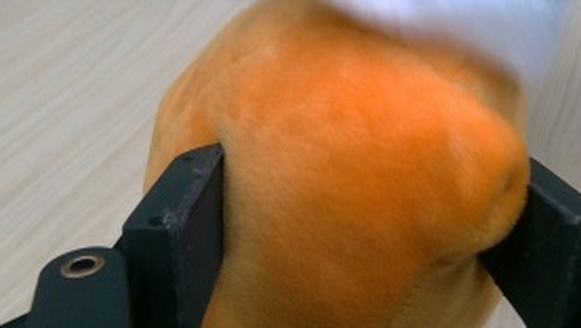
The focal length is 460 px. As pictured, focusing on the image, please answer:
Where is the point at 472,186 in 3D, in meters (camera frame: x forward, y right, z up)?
(0.069, 0.028, -0.003)

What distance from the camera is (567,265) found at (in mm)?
70

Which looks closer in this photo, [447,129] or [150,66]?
[447,129]

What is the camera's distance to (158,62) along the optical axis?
30.6 centimetres

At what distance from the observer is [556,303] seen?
0.238ft

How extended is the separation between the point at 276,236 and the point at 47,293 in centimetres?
3.5

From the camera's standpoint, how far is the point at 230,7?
1.119 ft

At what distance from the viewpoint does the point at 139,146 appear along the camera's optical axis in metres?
0.25

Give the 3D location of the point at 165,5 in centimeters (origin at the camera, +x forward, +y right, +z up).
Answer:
(35.9, -9.8, 12.5)

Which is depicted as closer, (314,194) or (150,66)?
(314,194)

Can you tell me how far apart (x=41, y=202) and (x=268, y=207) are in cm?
19.9

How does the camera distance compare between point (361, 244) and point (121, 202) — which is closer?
point (361, 244)

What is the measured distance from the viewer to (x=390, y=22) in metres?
0.08

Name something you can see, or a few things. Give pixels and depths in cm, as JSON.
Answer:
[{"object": "plush toy", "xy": [358, 211], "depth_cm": 7.5}]

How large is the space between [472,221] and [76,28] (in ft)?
1.18

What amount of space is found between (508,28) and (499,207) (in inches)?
1.40

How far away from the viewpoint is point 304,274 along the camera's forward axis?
3.13 inches

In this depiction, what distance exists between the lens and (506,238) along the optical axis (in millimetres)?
86
